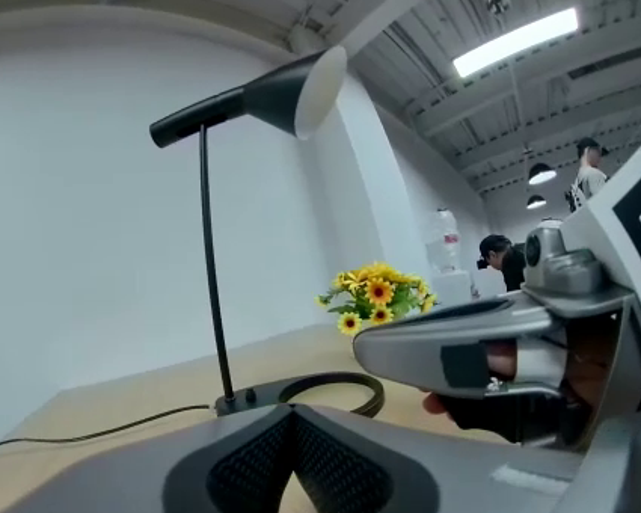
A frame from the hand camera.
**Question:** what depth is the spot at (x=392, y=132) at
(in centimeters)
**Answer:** The spot at (x=392, y=132) sits about 256.3 centimeters away.

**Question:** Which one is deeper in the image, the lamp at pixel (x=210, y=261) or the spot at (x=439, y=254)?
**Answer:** The spot at (x=439, y=254) is farther.

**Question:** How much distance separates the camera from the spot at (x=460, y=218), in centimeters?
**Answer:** Approximately 350.8 centimeters.

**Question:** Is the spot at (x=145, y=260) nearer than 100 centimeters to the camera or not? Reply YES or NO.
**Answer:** YES

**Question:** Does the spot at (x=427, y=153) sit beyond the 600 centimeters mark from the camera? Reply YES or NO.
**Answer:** NO

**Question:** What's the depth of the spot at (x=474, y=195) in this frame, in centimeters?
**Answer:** It's roughly 495.3 centimeters from the lens.

